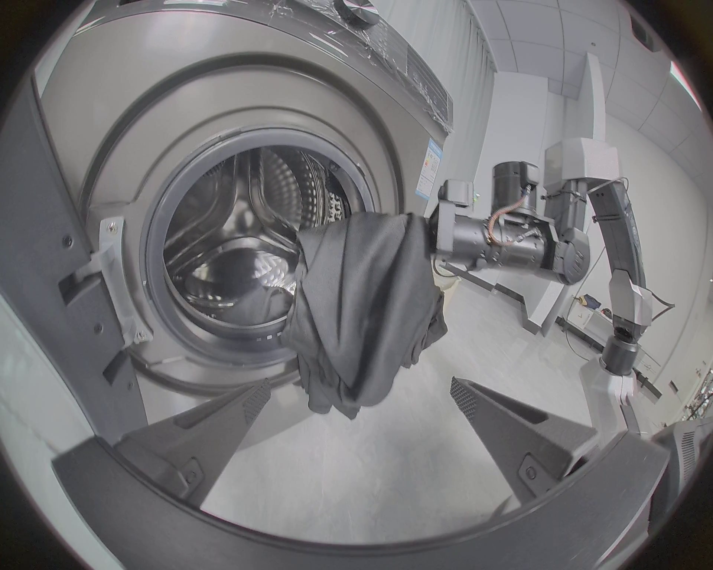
range to the spot at pixel [409, 259] = 0.18 m
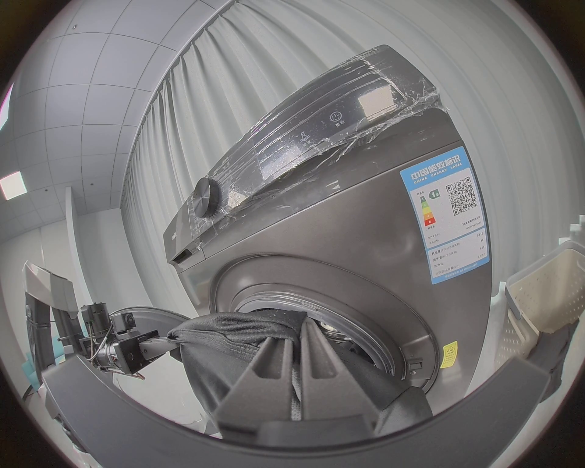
range to the spot at pixel [306, 206] = 0.16 m
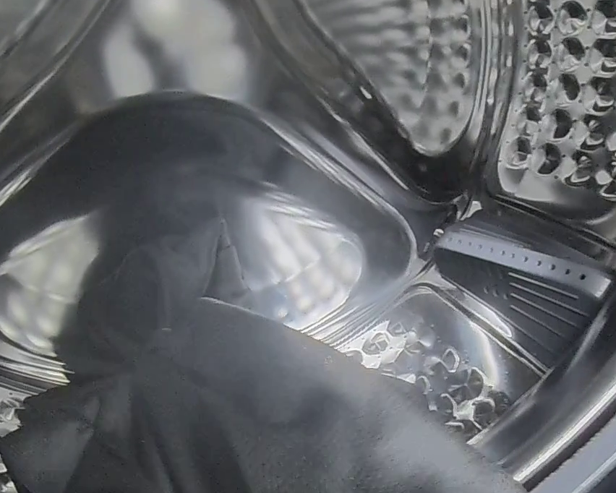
range to the spot at pixel [530, 249] = 0.22 m
